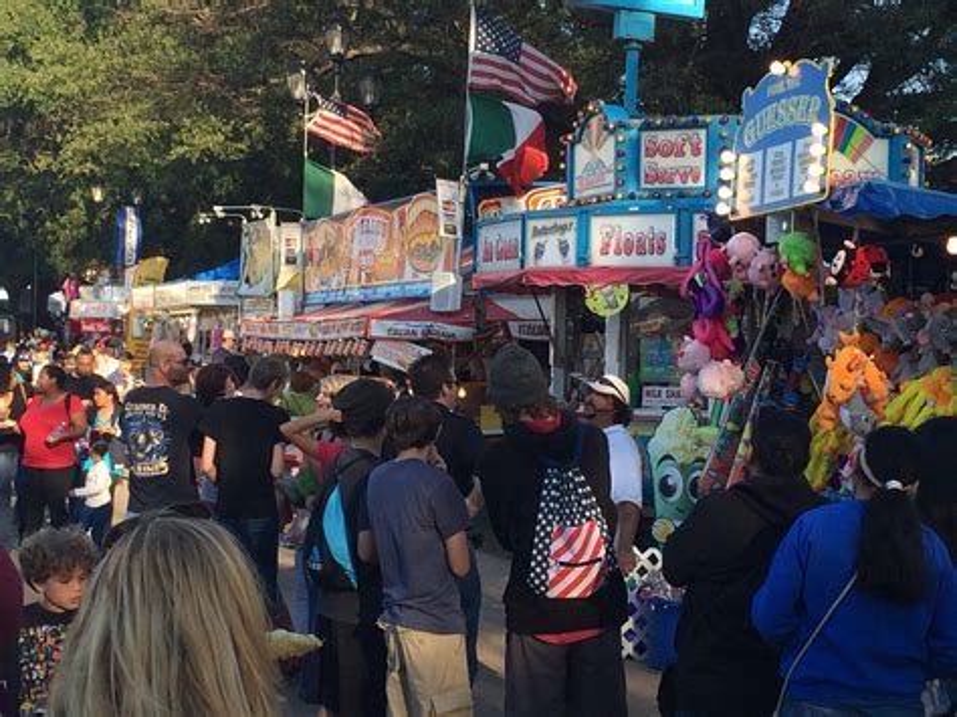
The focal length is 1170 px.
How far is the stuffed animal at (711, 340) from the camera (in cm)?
792.2
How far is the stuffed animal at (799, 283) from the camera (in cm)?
697.7
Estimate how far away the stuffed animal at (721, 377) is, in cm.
743.4
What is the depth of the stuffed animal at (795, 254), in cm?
682.0
